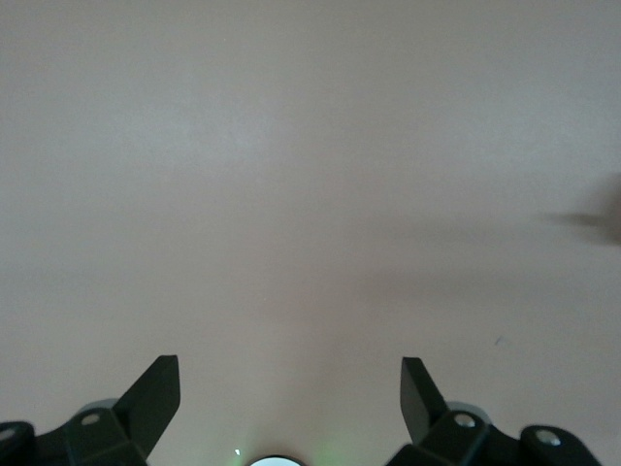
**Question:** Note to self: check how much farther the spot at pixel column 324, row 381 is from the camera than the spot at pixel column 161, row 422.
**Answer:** 0.54 meters

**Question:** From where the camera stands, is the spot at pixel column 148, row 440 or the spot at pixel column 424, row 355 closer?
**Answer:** the spot at pixel column 148, row 440

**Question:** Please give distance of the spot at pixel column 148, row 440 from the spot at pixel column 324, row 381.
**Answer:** 0.58 meters

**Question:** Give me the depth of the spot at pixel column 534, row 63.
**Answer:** 0.58 meters

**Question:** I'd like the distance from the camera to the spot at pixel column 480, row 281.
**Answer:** 0.64 meters

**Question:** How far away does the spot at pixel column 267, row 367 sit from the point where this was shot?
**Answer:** 0.67 meters

